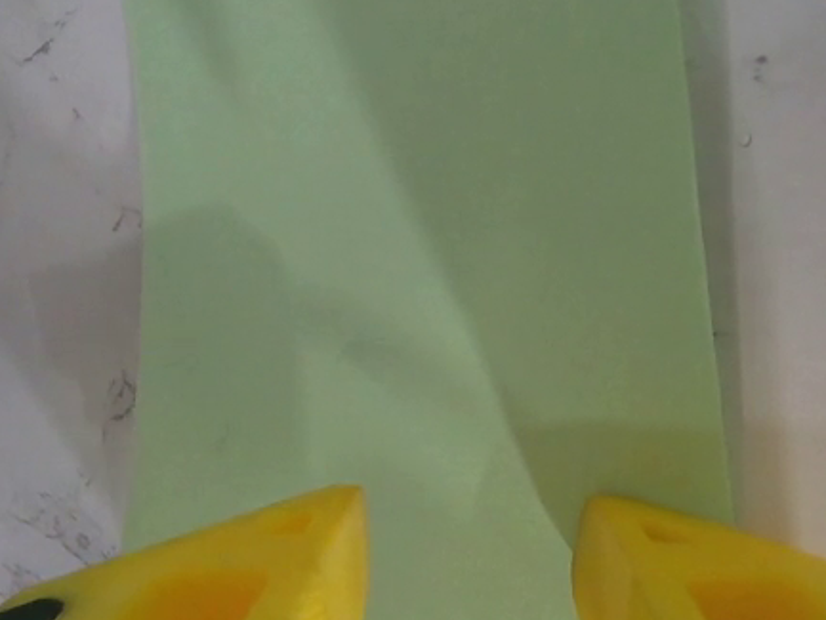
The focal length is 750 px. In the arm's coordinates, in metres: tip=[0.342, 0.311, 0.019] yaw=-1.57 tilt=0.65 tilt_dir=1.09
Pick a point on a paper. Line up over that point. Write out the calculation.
Paper: pixel (420, 157)
Where the gripper would land: (510, 506)
Gap right in the picture ≈ -0.013 m
Gap up in the picture ≈ 0.046 m
Picture right, in the arm's axes = (cos(yaw), sin(yaw)) = (cos(-1.57), sin(-1.57)) = (0.001, -1.000)
Picture up, in the arm's axes = (-sin(yaw), cos(yaw)) = (1.000, 0.001)
Move = gap right × picture right + gap up × picture up = -0.013 × (0.001, -1.000) + 0.046 × (1.000, 0.001) = (0.046, 0.013) m
Goal = tip + move = (0.342, 0.311) + (0.046, 0.013) = (0.388, 0.324) m
Length of the move = √(0.046² + 0.013²) = 0.048 m
Lined up before the move (within 0.02 m)? 0.048 ≥ 0.02, so no
